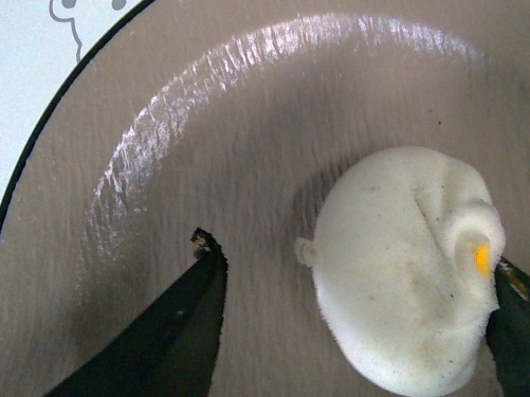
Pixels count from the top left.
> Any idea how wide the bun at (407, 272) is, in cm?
Probably around 4.4 centimetres.
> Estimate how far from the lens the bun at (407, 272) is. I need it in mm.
I'd say 88 millimetres.
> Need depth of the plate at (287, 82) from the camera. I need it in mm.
The depth is 151 millimetres.
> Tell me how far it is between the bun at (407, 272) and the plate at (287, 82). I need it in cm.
Around 8.7 centimetres.
